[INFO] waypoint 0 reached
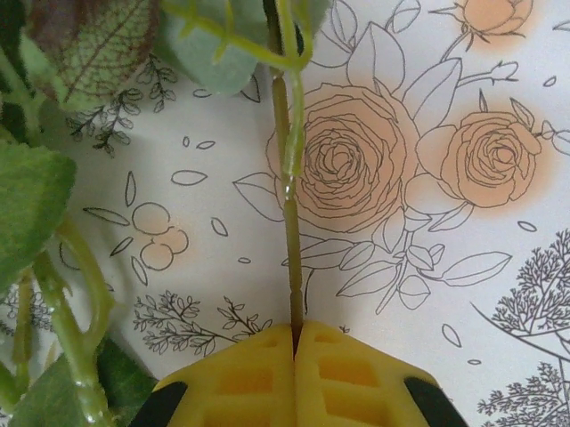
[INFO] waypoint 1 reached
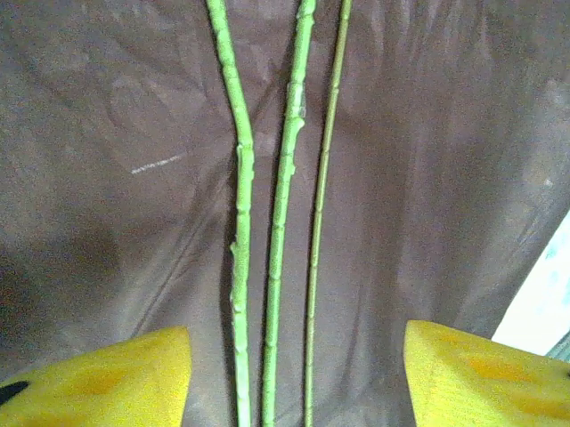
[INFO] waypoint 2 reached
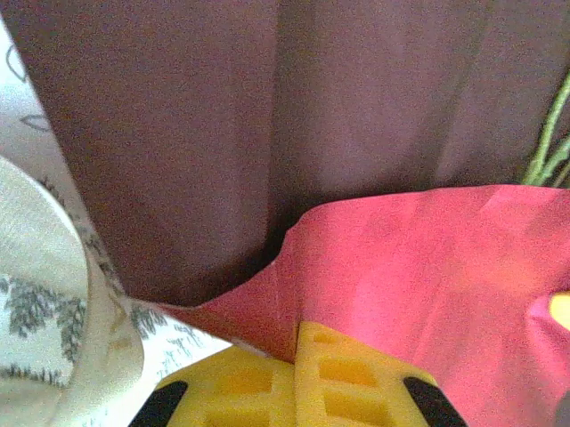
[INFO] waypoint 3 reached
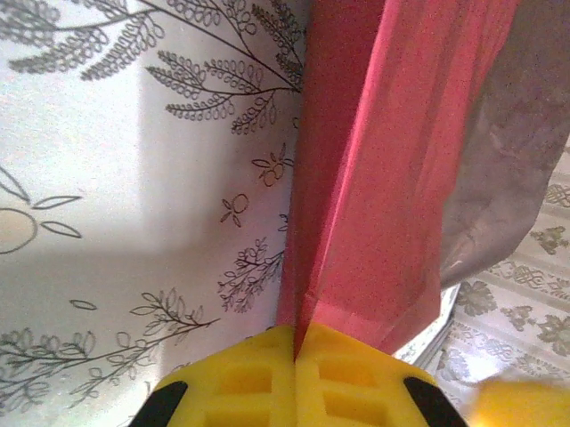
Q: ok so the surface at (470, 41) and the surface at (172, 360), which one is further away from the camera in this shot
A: It would be the surface at (470, 41).
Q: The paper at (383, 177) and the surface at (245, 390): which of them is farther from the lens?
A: Probably the paper at (383, 177).
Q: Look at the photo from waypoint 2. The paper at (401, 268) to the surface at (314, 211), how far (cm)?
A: Roughly 5.8 cm in a straight line.
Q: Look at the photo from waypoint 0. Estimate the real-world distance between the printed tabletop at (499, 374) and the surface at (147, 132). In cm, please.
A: Estimated: 11.8 cm.
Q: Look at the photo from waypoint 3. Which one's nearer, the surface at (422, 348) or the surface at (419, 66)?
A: The surface at (419, 66) is nearer the lens.
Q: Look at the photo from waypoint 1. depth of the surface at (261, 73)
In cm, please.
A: About 12.1 cm from the camera.
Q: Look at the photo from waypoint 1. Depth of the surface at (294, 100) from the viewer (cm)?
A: Its depth is about 12.8 cm.
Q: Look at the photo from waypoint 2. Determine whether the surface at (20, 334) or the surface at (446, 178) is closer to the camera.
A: The surface at (20, 334) sits closer.
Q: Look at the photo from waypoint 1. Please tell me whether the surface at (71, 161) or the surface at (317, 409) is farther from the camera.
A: It's the surface at (317, 409).
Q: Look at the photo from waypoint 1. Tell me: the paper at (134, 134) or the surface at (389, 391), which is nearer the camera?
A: The paper at (134, 134) is nearer.
